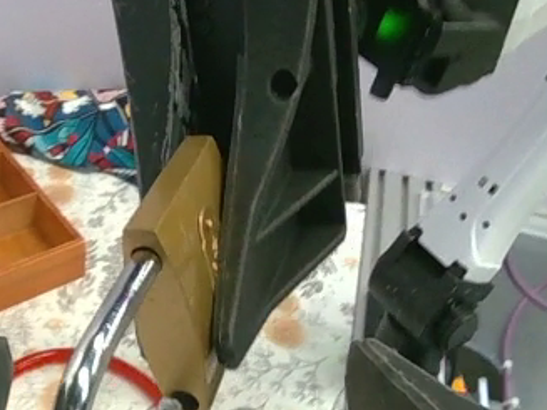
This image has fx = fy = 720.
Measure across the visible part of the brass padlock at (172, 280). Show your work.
Actual size ~ 6.5 cm
Edge pixels: (171, 158), (173, 395)
Size in pixels = sqrt((173 - 171)**2 + (395 - 158)**2) = 237 px
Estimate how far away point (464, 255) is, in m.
0.551
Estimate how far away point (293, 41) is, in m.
0.203
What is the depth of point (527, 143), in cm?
52.2
